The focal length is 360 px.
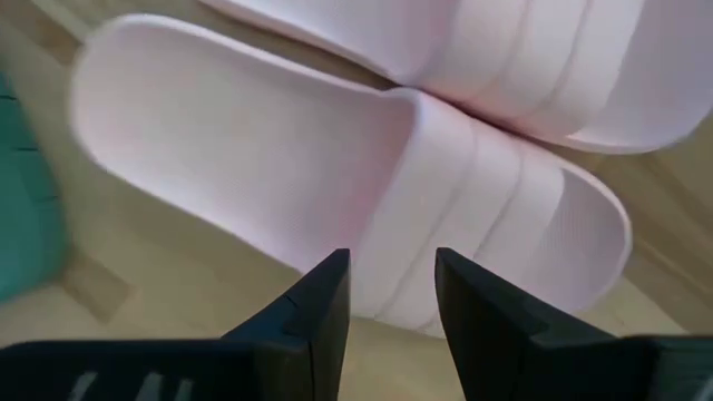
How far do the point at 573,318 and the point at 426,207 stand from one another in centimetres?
7.5

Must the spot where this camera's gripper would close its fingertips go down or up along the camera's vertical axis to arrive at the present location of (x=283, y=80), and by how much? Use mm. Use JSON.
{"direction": "up", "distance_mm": 76}

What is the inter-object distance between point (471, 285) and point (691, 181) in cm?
17.7

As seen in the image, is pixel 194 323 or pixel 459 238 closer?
pixel 459 238

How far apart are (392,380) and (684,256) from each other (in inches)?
6.78

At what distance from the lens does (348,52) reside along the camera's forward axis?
0.167m

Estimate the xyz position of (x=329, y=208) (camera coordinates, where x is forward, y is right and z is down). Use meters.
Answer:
(0.179, -0.018, 0.003)

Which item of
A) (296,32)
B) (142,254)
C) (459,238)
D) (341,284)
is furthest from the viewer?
(142,254)

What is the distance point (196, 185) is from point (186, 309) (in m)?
0.074

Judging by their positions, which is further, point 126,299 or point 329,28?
point 126,299

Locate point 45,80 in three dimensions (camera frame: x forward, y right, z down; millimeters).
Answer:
(177, -159, -60)

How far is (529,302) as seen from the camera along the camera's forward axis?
7.2 centimetres

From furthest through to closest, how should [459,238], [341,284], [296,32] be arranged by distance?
[296,32], [459,238], [341,284]

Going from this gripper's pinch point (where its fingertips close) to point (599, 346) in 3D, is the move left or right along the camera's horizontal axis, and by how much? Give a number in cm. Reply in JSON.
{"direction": "right", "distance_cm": 1.8}

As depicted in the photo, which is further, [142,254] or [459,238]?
[142,254]

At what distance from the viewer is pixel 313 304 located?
0.070 m

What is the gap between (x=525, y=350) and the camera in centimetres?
5.9

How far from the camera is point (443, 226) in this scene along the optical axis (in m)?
0.141

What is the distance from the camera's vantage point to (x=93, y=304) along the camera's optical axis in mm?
203

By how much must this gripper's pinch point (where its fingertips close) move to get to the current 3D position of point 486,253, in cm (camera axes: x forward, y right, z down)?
(3.8, 3.9, 0.2)

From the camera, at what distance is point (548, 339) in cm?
5.8

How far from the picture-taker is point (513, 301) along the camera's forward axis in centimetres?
7.2

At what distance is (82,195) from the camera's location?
18.9 cm

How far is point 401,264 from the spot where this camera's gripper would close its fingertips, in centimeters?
3.6

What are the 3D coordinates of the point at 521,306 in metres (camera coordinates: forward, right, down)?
(0.070, 0.030, 0.020)

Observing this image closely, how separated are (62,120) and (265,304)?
140 mm
